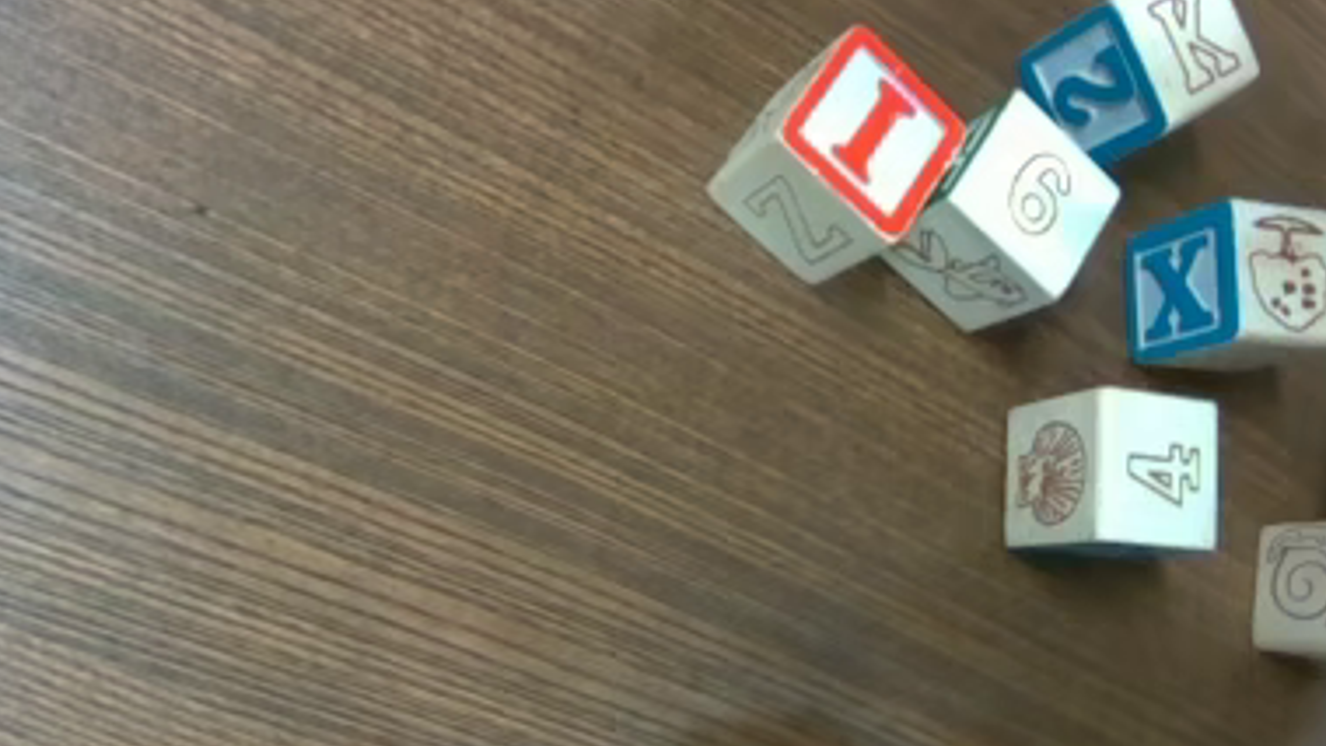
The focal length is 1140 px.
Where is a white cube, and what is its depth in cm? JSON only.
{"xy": [1110, 450], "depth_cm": 21.7}
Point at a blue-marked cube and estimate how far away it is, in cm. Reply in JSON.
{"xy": [1233, 274], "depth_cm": 23.2}
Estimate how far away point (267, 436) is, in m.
0.194
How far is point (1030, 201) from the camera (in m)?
0.214
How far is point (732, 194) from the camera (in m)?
0.220
